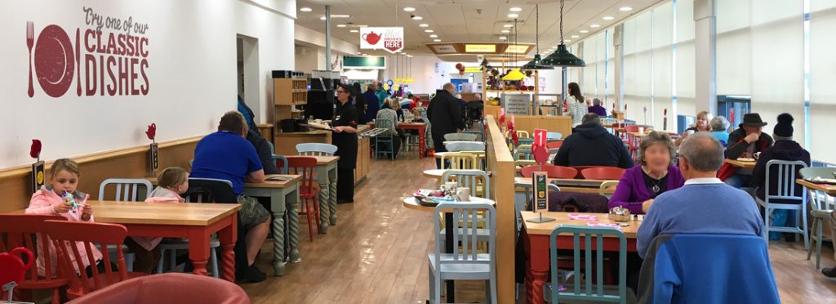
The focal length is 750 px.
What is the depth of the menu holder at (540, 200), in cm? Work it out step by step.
Endpoints: (533, 172), (541, 223)
True size ~ 27.0 cm
Size in pixels = sqrt((541 - 533)**2 + (223 - 172)**2) = 52 px
Depth = focal length * true size / size in pixels = 750 * 27.0 / 52 = 389.4 cm
